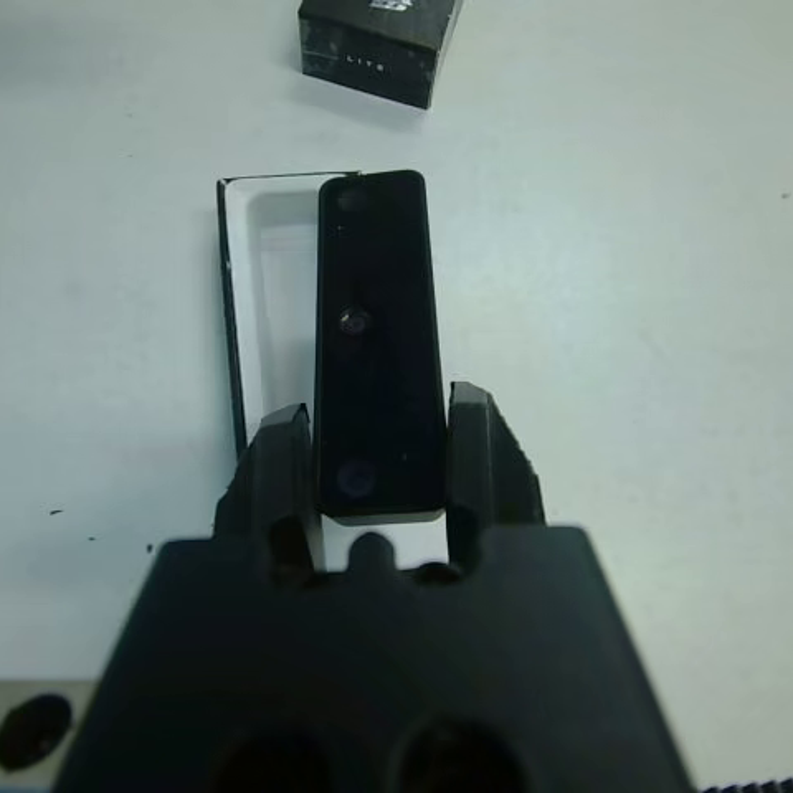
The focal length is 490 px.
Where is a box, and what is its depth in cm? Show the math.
Location: (384, 48)
Edges: (301, 54), (443, 54)
Apparent size = 443 − 301 = 142 px
True size ≈ 5.5 cm
Distance from the camera = focal length × true size / apparent size = 490 × 5.5 / 142 = 19.0 cm
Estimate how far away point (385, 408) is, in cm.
11.1
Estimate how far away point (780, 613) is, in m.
0.16
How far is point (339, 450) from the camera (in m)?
0.11
